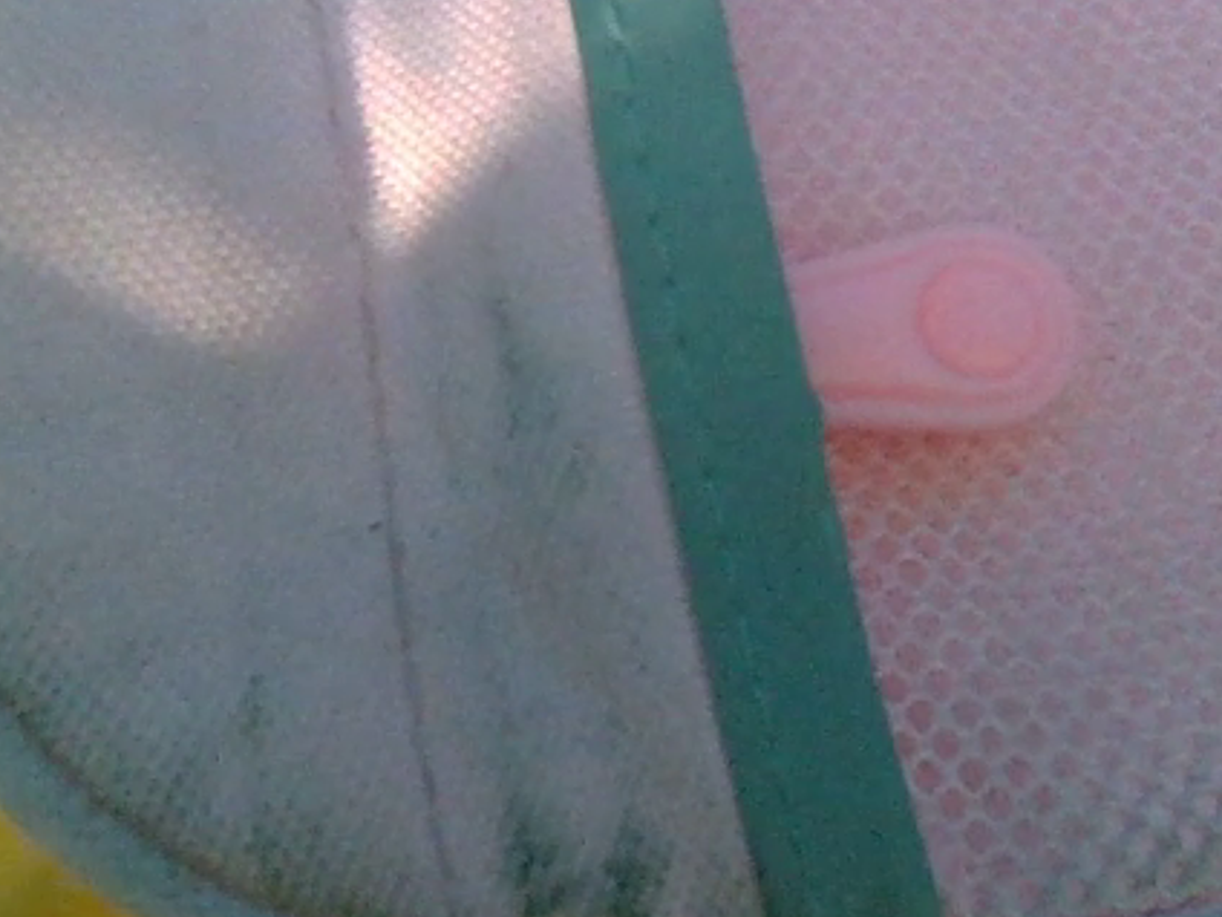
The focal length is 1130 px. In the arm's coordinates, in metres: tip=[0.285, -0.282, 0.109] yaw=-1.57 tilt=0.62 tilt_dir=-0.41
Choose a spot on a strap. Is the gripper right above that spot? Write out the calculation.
Strap: pixel (825, 805)
Going straight down, the gripper lands at: (747, 828)
Offset right in the image ~ 0.001 m
Offset up in the image ~ 0.006 m
Image right, in the arm's axes = (cos(yaw), sin(yaw)) = (cos(-1.57), sin(-1.57)) = (0.001, -1.000)
Image up, in the arm's axes = (-sin(yaw), cos(yaw)) = (1.000, 0.001)
Move = offset right * image right + offset up * image up = 0.001 * (0.001, -1.000) + 0.006 * (1.000, 0.001) = (0.006, -0.001) m
Goal = tip + move = (0.285, -0.282) + (0.006, -0.001) = (0.291, -0.283) m
Length of the move = sqrt(0.006**2 + (-0.001)**2) = 0.006 m
Lined up (within 0.02 m)? 0.006 < 0.02, so yes
